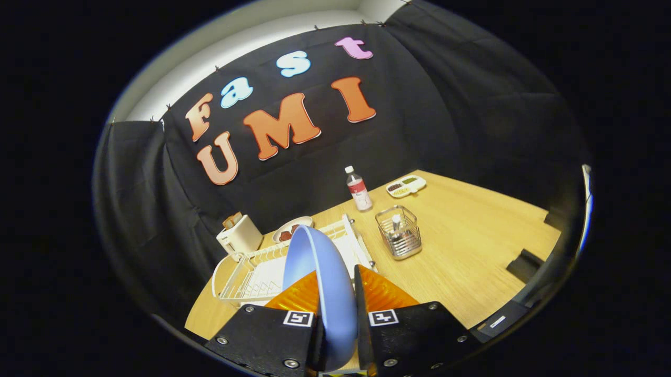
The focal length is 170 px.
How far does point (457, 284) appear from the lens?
0.637 feet

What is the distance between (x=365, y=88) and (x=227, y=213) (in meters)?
1.112

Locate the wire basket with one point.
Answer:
(399, 233)

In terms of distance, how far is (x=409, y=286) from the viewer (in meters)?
0.248

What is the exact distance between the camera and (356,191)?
60.4cm

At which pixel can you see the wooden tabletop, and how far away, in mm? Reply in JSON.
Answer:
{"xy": [472, 252], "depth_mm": 242}

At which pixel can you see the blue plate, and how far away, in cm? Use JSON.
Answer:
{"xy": [323, 283], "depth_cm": 8.9}

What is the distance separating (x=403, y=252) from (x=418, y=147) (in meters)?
0.714

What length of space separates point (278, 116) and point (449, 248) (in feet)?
2.942

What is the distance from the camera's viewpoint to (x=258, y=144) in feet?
2.571

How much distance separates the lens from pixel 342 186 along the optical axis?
2.830ft

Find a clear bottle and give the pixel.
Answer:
(358, 190)

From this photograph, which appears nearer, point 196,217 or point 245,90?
point 245,90

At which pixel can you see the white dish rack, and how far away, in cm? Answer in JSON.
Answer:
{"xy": [251, 273], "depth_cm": 48.0}

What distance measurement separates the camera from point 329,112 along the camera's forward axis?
2.506 feet

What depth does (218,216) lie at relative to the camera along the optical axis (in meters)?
0.870

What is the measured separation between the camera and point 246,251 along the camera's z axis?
0.573 m

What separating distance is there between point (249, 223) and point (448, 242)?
2.471ft

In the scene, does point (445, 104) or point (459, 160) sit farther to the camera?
point (459, 160)

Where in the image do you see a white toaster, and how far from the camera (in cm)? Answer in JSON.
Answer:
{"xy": [239, 234], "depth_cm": 57.3}

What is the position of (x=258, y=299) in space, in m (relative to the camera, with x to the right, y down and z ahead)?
(-0.160, 0.257, 0.252)

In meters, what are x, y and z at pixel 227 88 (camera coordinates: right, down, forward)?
(-0.639, -0.688, 0.687)
